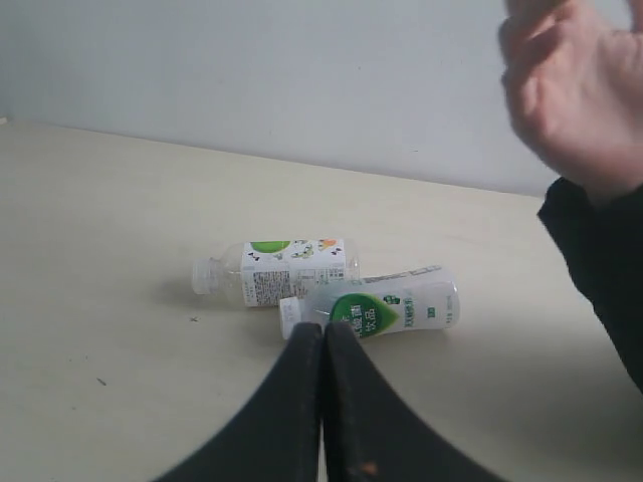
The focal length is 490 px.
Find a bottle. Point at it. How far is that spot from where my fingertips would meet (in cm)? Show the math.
Where the fingertips would meet: at (326, 360), depth ≈ 12.0 cm
Bottle: at (266, 271), depth ≈ 52.2 cm
Ahead = object depth - fingertip depth = 52.2 - 12.0 = 40.2 cm
Right of the fingertips ≈ -5.8 cm
Down from the fingertips ≈ 1.9 cm
Total distance = √(ahead² + right² + down²) = √(40.2² + (-5.8)² + 1.9²) = 40.7 cm
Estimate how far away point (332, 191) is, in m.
0.77
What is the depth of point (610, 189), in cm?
26.8
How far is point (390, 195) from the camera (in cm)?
76.1
